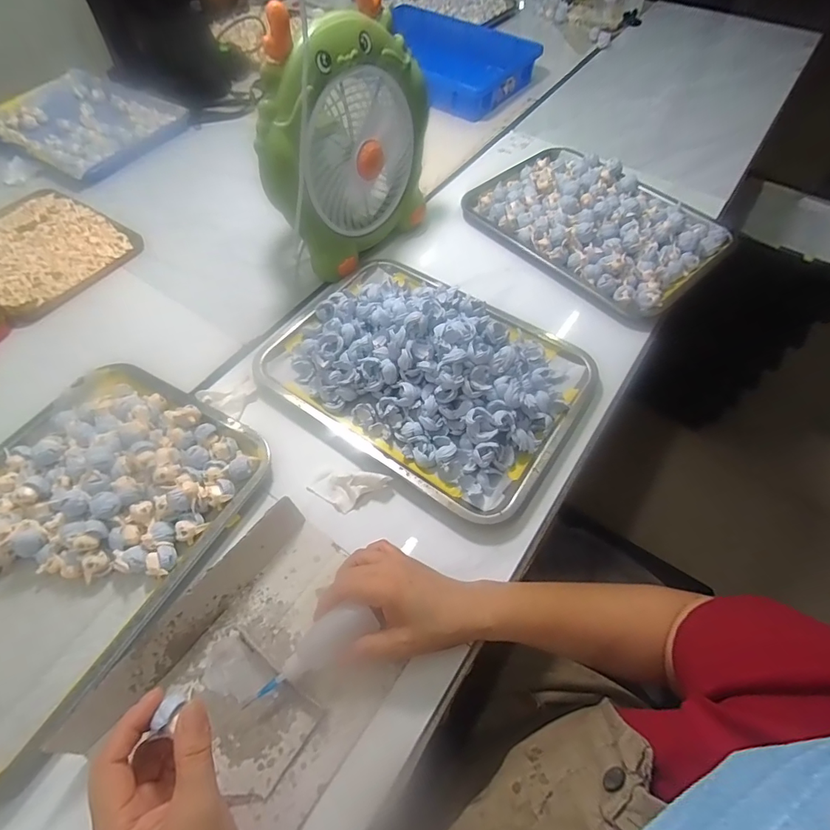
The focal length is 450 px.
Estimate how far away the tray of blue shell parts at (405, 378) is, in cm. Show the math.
Opposite edges: (310, 306), (553, 460)
Real size ≈ 33.0 cm
Size in pixels = √((553 − 310)² + (460 − 306)²) = 288 px
Depth = focal length × real size / size in pixels = 450 × 33.0 / 288 = 51.6 cm
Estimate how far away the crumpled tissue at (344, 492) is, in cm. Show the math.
Opposite edges: (307, 488), (392, 478)
Real size ≈ 8.6 cm
Size in pixels = √((392 − 307)² + (488 − 478)²) = 86 px
Depth = focal length × real size / size in pixels = 450 × 8.6 / 86 = 45.0 cm
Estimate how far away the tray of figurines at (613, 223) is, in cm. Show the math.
Opposite edges: (504, 171), (690, 287)
Real size ≈ 33.2 cm
Size in pixels = √((690 − 504)² + (287 − 171)²) = 219 px
Depth = focal length × real size / size in pixels = 450 × 33.2 / 219 = 68.2 cm
